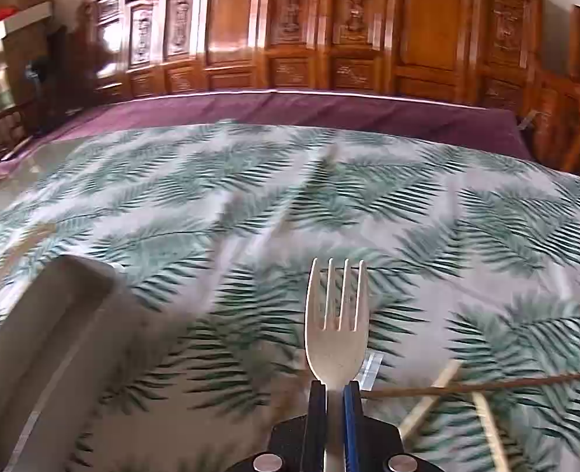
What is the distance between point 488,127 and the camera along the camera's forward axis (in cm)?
85.0

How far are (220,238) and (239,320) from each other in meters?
0.12

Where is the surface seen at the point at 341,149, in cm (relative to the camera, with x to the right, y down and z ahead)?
(7.2, -12.8, 51.7)

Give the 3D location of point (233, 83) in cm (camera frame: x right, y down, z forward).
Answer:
(-22.6, -58.7, 128.4)

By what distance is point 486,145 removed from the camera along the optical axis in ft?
2.51

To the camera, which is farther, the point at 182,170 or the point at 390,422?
the point at 182,170

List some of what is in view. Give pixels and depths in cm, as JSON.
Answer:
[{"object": "tray", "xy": [45, 355], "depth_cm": 28.3}, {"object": "dark chopstick", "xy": [482, 385], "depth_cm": 21.7}, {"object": "cream fork", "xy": [337, 351], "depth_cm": 13.0}]

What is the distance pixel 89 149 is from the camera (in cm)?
70.1

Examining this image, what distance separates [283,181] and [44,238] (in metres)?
0.37

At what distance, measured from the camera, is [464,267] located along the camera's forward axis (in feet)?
1.02

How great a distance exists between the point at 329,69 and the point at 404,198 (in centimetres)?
89.4

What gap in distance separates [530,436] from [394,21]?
3.824 ft

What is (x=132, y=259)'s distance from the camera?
1.229ft

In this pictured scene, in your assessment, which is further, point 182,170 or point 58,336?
point 182,170

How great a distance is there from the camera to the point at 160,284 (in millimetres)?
338

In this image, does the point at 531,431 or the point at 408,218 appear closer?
the point at 531,431

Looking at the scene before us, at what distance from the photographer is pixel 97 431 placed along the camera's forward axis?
0.727ft

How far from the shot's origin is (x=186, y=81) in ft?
4.43
